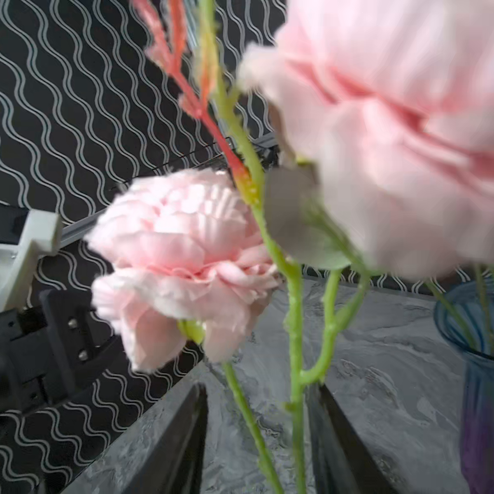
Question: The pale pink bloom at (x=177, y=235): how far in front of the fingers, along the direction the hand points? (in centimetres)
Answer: about 3.7 cm

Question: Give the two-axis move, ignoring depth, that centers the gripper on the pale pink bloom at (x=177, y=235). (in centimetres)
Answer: left 3.4 cm and up 4.1 cm

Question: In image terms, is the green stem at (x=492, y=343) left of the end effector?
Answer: nope

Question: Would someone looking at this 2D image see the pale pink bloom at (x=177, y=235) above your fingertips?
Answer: yep

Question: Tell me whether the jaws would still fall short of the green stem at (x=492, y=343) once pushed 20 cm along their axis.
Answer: nope

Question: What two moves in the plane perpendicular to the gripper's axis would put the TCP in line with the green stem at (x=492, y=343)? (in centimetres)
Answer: right 18.7 cm and down 8.0 cm

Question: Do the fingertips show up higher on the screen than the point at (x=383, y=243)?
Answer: nope

